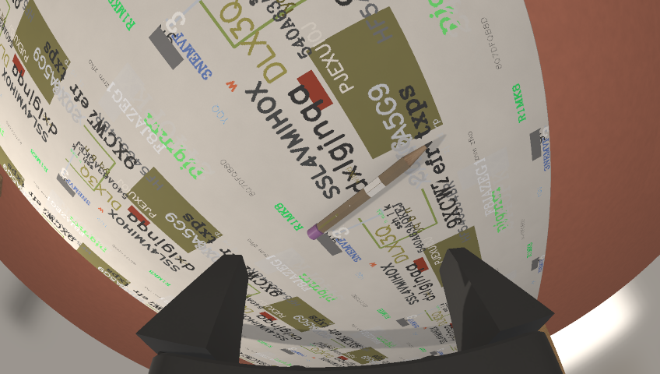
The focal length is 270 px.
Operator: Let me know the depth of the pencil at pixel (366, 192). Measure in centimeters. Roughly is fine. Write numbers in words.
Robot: twenty centimetres
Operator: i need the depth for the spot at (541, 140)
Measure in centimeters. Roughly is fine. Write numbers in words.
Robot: nineteen centimetres
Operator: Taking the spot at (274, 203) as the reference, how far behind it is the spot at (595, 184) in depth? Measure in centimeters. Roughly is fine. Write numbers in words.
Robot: eighty-four centimetres
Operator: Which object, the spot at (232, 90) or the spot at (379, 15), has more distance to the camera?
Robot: the spot at (232, 90)
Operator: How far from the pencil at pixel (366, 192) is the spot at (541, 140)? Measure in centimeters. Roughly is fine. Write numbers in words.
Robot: sixteen centimetres
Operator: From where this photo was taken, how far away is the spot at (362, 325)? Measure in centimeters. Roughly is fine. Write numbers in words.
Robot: thirty-five centimetres
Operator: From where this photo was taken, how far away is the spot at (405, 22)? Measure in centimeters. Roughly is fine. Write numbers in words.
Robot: fourteen centimetres
